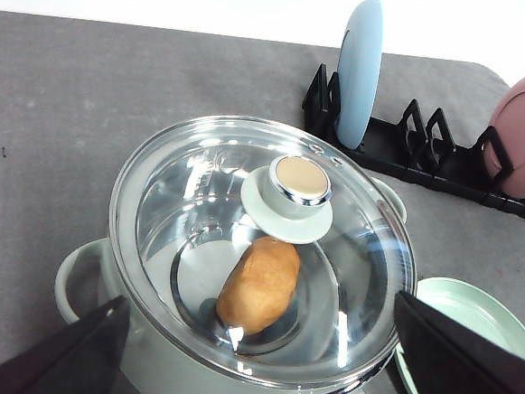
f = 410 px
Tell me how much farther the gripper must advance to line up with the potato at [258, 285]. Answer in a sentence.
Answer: In the pointing direction, the distance still to close between the jaws and the potato at [258, 285] is 17.8 cm.
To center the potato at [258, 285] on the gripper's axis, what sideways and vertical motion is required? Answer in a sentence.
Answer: To line the gripper up with the potato at [258, 285] in its own frame, it should move 0.5 cm left and 10.2 cm down.
